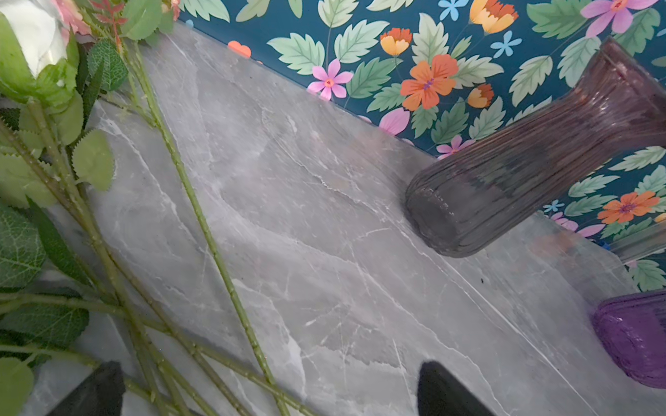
Operator: Which one is deeper in the image, the spot at x=542, y=130 or the spot at x=179, y=353?
Robot: The spot at x=542, y=130
Operator: Can you tell if the spot at x=60, y=139 is more than 90 mm away from the camera?
Robot: Yes
Operator: The spot at x=402, y=385 vs the spot at x=586, y=152: is the first one farther from the camera?
Robot: No
